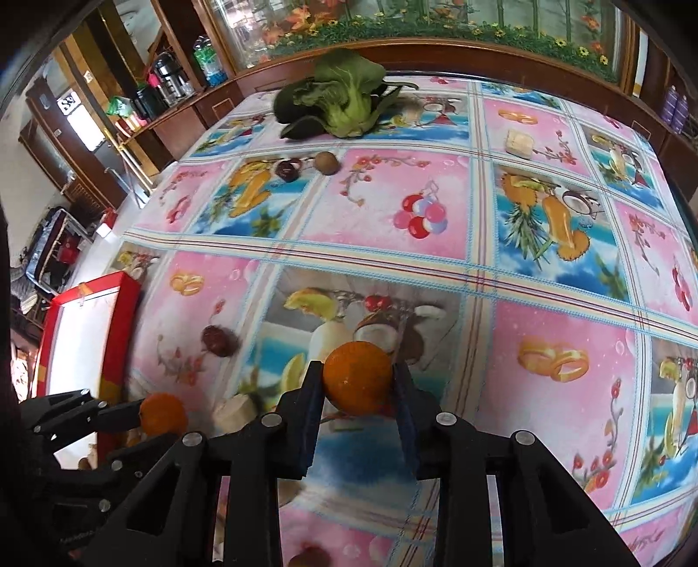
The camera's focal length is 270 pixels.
Operator: Does the spot at column 450, row 384 sit beyond the 6 cm mark from the camera?
[1] No
[2] Yes
Robot: 2
Operator: Need depth of the spot at column 177, row 430 from the camera.
[1] 11.7 cm
[2] 4.3 cm
[3] 7.1 cm
[4] 2.6 cm
Robot: 1
Operator: depth check: the spot at column 357, row 469 vs the spot at column 151, row 186, which is farther
[1] the spot at column 357, row 469
[2] the spot at column 151, row 186
Robot: 2
Operator: the spot at column 326, row 277 further than 29 cm from cam
[1] No
[2] Yes
Robot: 1
Operator: Measure the straight-line distance from the spot at column 151, row 186 to the spot at column 450, row 384.
[1] 499.2 cm
[2] 230.3 cm
[3] 106.2 cm
Robot: 2
Operator: The spot at column 351, row 500 — depth?
[1] 7.2 cm
[2] 11.5 cm
Robot: 2
Operator: Less than 10 cm from the camera: is that where the spot at column 358, row 89 is?
[1] No
[2] Yes
Robot: 1
Operator: How far apart are the spot at column 177, row 430 and the spot at column 351, row 500 in real space, point to point?
[1] 5.6 cm
[2] 10.6 cm
[3] 20.2 cm
Robot: 2
